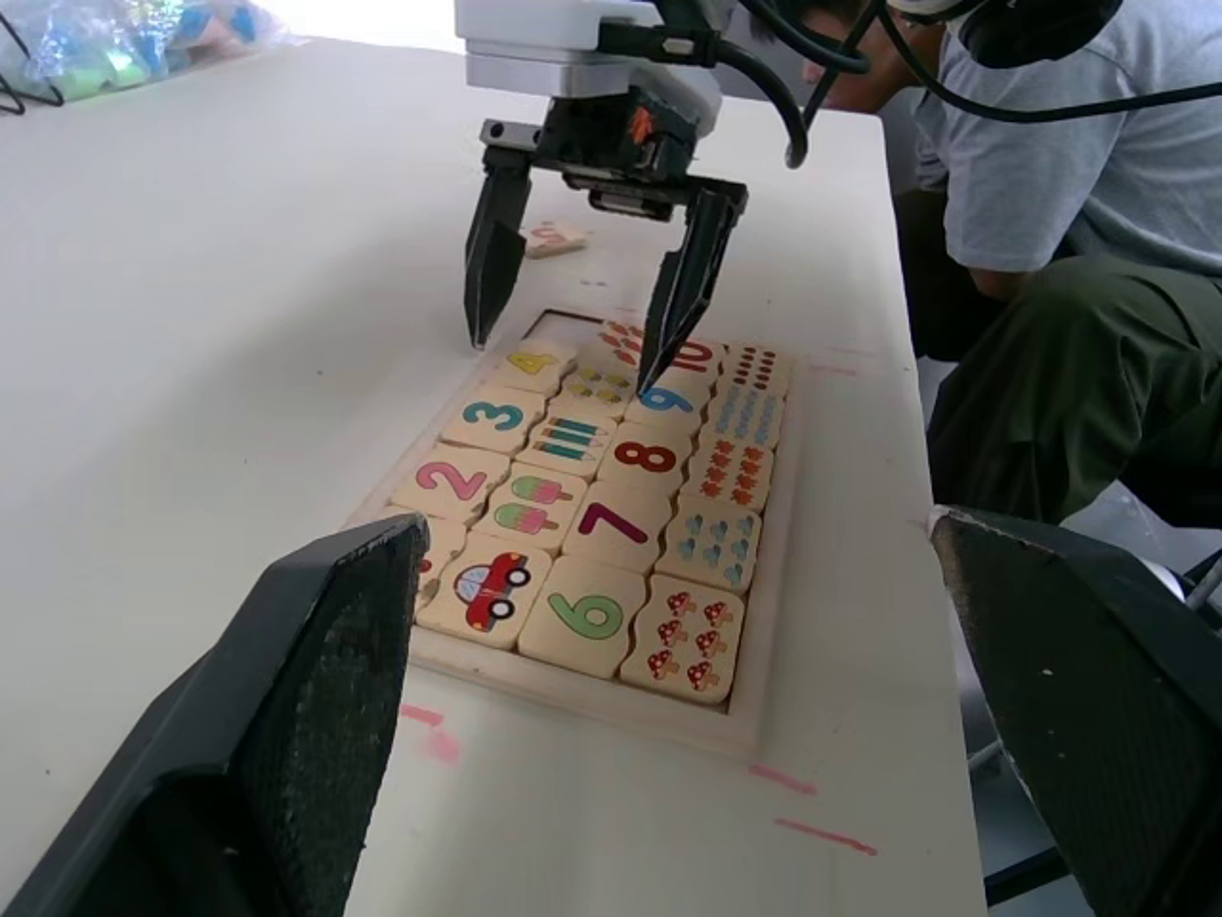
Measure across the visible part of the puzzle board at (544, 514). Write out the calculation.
Physical size ~ 13.0 cm
Edge pixels: (379, 486), (784, 557)
Size in pixels = sqrt((784 - 379)**2 + (557 - 486)**2) = 411 px
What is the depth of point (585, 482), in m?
0.251
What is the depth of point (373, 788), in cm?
8.1
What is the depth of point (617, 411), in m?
0.283
